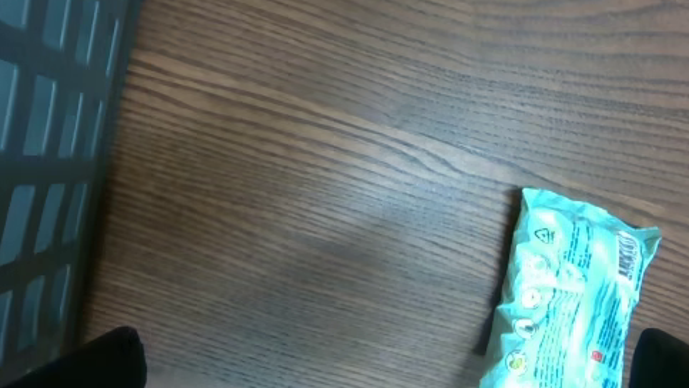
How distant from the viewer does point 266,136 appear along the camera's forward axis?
0.862 ft

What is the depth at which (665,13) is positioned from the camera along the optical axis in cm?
26.4

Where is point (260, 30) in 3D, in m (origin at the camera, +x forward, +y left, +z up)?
(0.262, 0.046, 0.091)

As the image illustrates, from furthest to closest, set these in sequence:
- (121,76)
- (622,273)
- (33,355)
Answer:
1. (121,76)
2. (622,273)
3. (33,355)

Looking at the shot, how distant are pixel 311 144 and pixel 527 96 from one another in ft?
0.42

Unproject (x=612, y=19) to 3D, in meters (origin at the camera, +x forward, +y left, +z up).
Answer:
(0.264, -0.161, 0.105)

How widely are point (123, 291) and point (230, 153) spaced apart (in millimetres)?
96

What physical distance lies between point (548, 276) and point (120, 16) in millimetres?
258

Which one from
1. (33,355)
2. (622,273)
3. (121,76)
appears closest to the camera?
(33,355)

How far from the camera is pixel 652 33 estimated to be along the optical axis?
0.26 meters

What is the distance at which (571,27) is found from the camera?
264 mm

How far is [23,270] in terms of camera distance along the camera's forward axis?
0.19 metres

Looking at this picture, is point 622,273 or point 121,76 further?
point 121,76

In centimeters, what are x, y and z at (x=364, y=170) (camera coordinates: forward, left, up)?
(26.3, -1.2, 1.3)

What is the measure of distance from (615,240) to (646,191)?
50mm

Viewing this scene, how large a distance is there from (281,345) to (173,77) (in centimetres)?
16.1

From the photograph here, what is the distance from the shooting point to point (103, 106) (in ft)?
0.79

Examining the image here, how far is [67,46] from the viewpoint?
0.629ft

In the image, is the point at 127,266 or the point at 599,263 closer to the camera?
the point at 599,263

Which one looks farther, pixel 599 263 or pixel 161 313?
pixel 161 313

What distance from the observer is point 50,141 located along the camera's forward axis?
0.19 metres

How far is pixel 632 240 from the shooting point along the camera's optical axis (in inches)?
9.61

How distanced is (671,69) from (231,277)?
11.36 inches
